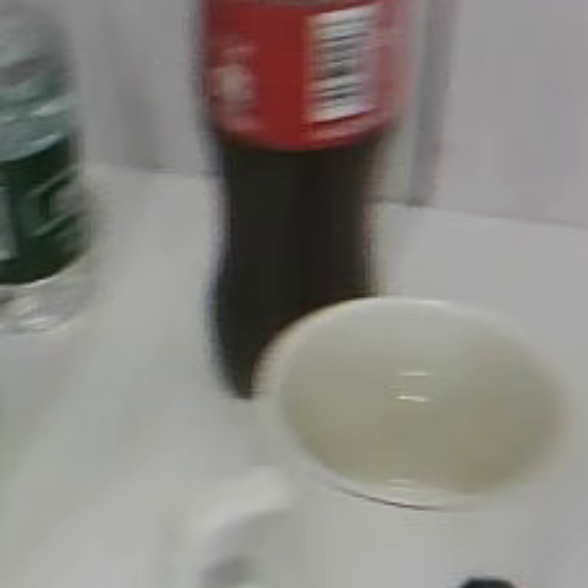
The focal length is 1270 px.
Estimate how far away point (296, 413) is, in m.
0.341
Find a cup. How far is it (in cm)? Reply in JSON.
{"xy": [413, 415], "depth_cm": 36.6}
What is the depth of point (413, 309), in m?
0.350
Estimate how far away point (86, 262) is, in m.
0.476
